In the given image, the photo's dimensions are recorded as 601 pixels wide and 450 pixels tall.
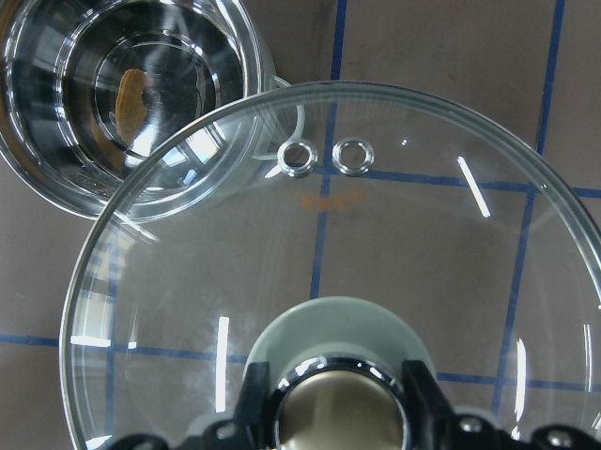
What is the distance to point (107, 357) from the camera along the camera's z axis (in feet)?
0.709

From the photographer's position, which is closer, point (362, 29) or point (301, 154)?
point (301, 154)

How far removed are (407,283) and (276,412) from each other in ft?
1.101

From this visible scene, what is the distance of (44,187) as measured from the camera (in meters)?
0.371

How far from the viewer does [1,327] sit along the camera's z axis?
52.9cm

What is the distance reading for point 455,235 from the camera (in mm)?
430

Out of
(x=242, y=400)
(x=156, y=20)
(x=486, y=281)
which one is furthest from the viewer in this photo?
(x=486, y=281)

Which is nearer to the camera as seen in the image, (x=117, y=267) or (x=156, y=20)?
(x=117, y=267)

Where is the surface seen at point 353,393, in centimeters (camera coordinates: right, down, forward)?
(1.5, 5.4, 13.7)

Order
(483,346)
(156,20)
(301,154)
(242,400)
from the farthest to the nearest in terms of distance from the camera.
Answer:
(483,346) → (156,20) → (301,154) → (242,400)

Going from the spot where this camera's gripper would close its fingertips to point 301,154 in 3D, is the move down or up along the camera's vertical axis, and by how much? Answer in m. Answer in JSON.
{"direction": "up", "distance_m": 0.097}

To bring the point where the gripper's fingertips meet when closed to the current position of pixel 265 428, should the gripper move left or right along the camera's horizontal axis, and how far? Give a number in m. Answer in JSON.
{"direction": "left", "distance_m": 0.023}

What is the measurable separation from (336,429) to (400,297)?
34.1 centimetres

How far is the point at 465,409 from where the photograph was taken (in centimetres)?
51.2

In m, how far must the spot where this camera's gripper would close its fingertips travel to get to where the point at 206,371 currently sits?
0.108

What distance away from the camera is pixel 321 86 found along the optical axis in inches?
8.16

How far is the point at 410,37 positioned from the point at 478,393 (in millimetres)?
421

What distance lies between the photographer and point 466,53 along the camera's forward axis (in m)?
0.477

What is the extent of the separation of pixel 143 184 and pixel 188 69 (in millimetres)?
276

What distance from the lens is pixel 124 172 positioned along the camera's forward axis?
0.444 metres

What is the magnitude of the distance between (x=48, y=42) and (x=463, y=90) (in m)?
0.421

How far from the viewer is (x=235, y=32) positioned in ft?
1.174

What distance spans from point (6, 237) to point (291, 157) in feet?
1.477

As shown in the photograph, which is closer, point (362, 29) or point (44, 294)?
point (362, 29)

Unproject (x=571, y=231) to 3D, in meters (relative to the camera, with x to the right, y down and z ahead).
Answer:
(0.130, 0.004, 0.211)

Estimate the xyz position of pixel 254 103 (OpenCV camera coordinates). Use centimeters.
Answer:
(-2.4, -5.6, 20.6)

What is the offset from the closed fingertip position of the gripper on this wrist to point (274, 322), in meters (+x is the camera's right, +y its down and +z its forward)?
(-0.023, -0.021, 0.009)
